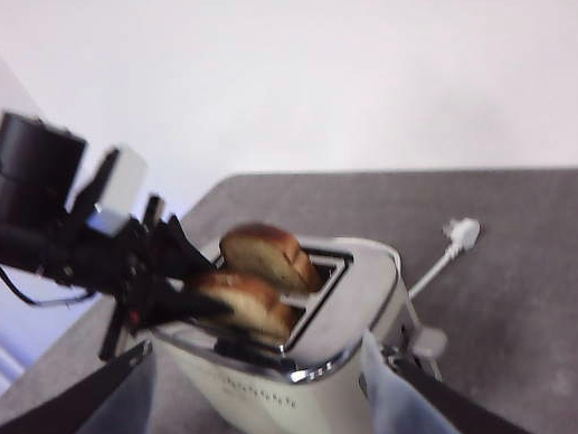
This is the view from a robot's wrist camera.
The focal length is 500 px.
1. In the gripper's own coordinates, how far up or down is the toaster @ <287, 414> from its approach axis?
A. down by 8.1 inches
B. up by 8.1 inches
A
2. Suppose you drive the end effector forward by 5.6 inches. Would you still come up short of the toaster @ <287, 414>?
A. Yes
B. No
A
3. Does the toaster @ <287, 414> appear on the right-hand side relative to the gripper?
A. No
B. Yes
B
